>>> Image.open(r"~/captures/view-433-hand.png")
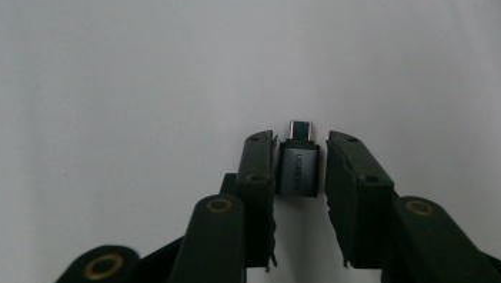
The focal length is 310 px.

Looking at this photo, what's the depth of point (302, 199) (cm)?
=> roughly 11.1 centimetres
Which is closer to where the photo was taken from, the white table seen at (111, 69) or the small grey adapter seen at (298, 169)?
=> the small grey adapter
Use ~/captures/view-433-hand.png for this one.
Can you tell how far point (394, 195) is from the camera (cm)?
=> roughly 6.7 centimetres
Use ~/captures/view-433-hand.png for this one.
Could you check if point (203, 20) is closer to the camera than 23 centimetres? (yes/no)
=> yes
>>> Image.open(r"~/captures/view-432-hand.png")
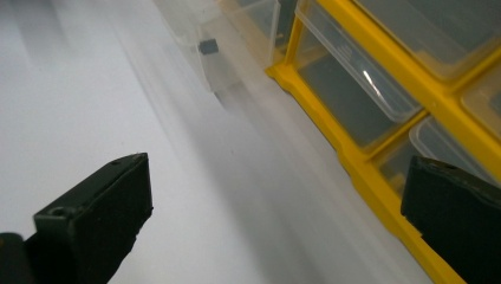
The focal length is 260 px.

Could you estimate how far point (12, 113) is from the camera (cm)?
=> roughly 25.1 centimetres
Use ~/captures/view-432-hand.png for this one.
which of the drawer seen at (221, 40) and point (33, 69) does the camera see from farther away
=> point (33, 69)
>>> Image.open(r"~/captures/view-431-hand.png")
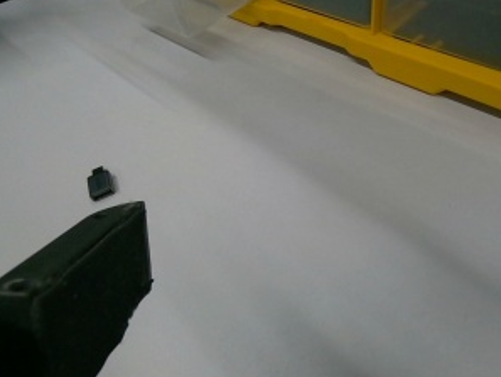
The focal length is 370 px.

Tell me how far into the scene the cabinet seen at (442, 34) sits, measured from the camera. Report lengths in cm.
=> roughly 22.8 centimetres
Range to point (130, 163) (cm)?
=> roughly 26.6 centimetres
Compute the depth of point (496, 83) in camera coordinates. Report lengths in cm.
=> roughly 20.7 centimetres
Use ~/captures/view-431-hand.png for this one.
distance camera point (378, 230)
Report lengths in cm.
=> roughly 18.8 centimetres
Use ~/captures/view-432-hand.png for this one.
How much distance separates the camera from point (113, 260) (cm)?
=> roughly 6.8 centimetres
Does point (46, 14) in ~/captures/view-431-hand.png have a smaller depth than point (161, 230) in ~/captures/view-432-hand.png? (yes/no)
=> no
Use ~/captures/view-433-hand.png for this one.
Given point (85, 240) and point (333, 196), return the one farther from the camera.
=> point (85, 240)
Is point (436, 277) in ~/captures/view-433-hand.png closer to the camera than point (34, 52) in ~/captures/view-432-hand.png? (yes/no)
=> yes
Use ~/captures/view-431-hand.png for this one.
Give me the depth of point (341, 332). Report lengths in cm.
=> roughly 16.1 centimetres
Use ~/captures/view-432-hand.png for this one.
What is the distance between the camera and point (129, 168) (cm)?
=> roughly 7.7 centimetres
